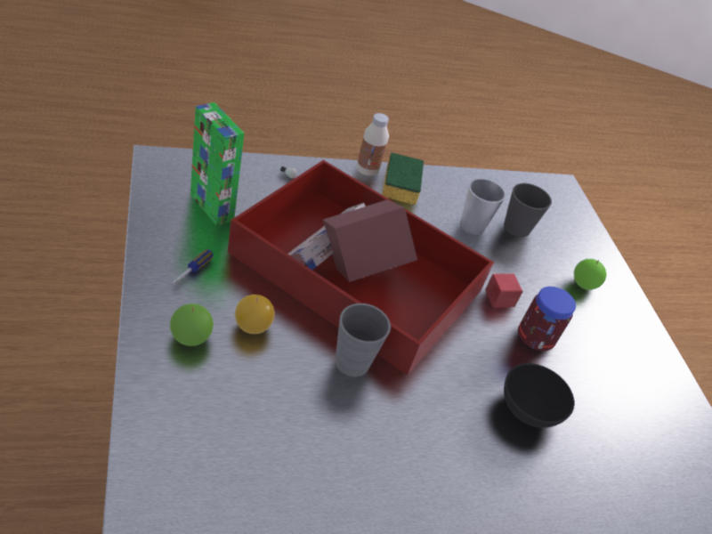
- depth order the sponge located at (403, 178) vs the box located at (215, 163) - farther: the sponge
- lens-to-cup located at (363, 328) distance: 1.12 m
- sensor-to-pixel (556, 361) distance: 1.23 m
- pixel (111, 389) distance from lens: 1.73 m
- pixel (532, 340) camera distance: 1.22 m
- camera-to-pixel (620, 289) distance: 1.40 m
